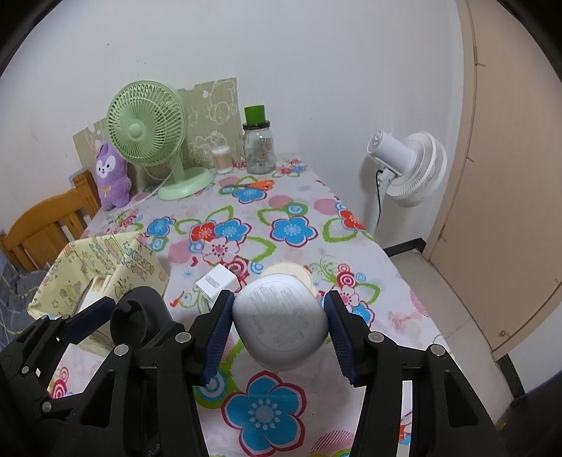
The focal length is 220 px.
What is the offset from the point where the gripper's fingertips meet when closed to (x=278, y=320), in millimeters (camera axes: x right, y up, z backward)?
(-2, -2, 29)

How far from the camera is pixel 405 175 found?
0.609 metres

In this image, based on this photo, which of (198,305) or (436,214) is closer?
(198,305)

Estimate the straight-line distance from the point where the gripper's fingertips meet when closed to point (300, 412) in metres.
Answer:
0.138

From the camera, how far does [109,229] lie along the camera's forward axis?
44.7 centimetres

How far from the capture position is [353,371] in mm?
65

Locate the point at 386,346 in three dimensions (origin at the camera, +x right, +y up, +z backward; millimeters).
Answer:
(41, -40, -68)

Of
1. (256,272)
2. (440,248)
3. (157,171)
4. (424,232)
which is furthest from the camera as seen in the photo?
(424,232)

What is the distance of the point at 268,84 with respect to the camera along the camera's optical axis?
1.755ft

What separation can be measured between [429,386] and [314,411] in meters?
0.166

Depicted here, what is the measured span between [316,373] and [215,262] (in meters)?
0.220

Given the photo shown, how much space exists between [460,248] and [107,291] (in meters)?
1.409

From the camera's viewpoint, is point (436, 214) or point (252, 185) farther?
point (436, 214)

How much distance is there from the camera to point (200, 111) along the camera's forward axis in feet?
1.773

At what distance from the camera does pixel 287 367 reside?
0.093m

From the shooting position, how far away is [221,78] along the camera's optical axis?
48.9cm

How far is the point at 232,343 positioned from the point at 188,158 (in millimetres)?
601

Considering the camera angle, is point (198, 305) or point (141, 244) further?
point (198, 305)

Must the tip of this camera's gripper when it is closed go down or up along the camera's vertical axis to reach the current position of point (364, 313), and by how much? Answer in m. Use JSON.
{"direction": "down", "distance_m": 0.054}

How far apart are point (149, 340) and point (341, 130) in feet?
2.601

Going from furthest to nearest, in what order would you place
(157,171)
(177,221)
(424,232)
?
(424,232), (157,171), (177,221)

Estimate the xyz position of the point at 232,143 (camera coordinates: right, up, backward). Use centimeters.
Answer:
(-14.9, 31.1, -63.3)

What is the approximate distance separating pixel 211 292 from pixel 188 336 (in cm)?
19.1

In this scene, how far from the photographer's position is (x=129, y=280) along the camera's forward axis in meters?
0.209

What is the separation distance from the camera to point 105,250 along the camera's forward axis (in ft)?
0.846

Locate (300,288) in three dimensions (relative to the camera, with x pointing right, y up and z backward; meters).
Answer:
(0.011, -0.025, -0.112)

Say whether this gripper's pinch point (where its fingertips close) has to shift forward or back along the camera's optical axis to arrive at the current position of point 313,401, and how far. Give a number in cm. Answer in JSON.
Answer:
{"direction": "forward", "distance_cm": 4.2}
